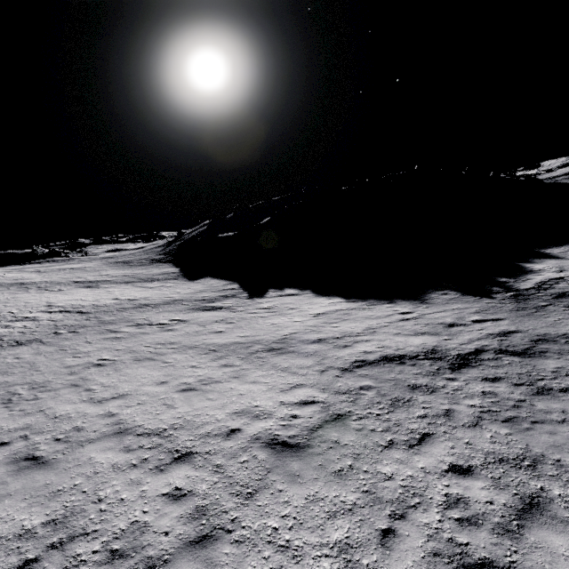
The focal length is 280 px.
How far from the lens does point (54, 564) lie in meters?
4.53

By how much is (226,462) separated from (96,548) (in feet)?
8.35

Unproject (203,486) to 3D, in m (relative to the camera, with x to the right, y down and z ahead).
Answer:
(-1.69, 4.19, 5.90)

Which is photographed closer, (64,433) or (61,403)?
(64,433)

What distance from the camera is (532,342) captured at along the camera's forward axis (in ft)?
35.4

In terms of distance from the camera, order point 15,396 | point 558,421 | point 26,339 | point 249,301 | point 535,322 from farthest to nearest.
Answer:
point 249,301, point 26,339, point 535,322, point 15,396, point 558,421

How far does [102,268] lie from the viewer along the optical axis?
4969 centimetres

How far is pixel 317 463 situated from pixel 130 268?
49013 mm

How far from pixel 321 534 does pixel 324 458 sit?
1.69 m

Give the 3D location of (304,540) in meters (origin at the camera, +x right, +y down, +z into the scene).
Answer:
(0.34, 4.32, 4.79)

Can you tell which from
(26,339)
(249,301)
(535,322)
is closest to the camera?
(535,322)

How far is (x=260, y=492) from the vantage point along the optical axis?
18.8 ft

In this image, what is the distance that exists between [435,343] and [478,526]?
770 centimetres

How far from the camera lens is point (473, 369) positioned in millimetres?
9602

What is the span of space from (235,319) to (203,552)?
13.3m

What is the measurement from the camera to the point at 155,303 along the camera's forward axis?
23.1 metres

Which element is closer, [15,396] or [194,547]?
[194,547]

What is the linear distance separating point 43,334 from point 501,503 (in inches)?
813

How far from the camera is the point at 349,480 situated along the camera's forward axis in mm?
5914

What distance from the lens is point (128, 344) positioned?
560 inches

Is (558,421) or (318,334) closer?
(558,421)

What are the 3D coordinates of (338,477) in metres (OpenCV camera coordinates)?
(1.13, 4.07, 5.99)

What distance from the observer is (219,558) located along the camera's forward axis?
15.0 ft
